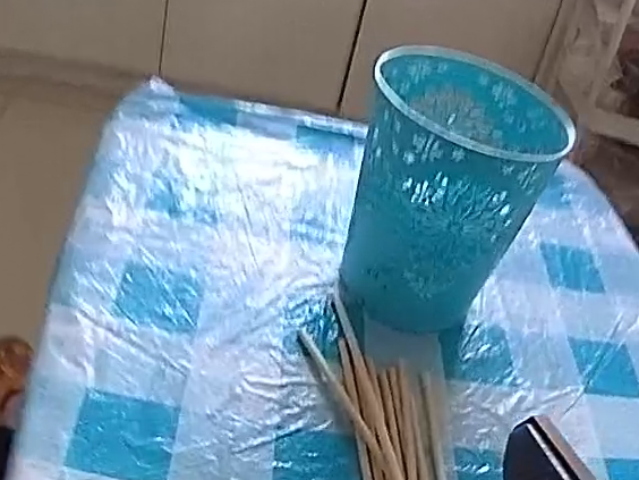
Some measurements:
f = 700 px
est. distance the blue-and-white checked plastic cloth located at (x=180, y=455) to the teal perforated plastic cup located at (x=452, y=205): 0.210 meters.
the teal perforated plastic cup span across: 0.108 meters.
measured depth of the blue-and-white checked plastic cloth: 0.364 meters.
